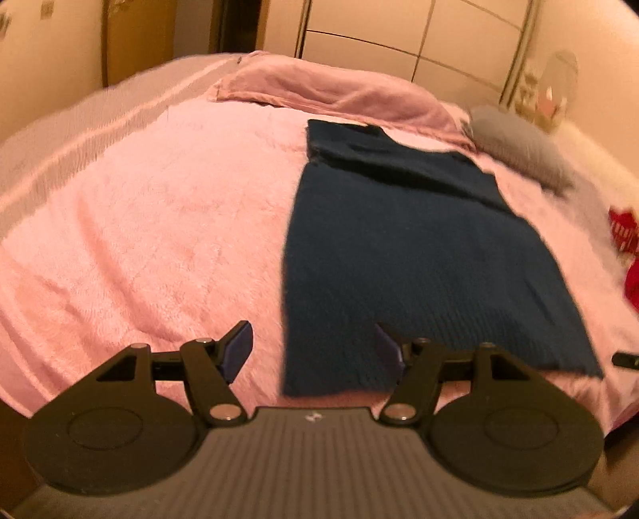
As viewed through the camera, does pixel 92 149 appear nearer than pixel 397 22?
Yes

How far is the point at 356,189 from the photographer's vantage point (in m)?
0.413

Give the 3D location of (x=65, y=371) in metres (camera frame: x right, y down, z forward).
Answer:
(-0.192, 0.089, 0.162)

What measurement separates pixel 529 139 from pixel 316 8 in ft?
5.320

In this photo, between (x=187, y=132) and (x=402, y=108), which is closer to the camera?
(x=187, y=132)

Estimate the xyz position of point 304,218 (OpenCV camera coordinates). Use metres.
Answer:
(-0.008, -0.042, 0.322)

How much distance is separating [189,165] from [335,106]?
1.532 ft

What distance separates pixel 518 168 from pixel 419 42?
151.2cm

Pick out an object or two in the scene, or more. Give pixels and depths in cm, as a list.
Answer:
- bed (132, 239): 26.8 cm
- dark blue garment (403, 255): 30.7 cm

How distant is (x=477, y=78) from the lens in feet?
5.581

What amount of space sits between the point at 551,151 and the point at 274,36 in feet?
5.761

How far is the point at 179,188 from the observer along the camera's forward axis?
34.9 centimetres

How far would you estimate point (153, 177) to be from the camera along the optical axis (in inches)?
13.98

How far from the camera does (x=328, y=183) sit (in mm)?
406

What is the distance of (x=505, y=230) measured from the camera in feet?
1.341

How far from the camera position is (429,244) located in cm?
33.5

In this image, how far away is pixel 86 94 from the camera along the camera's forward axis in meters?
1.018

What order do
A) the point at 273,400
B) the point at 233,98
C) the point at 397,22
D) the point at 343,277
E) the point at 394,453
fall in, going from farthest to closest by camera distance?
the point at 397,22 > the point at 233,98 > the point at 343,277 > the point at 273,400 > the point at 394,453
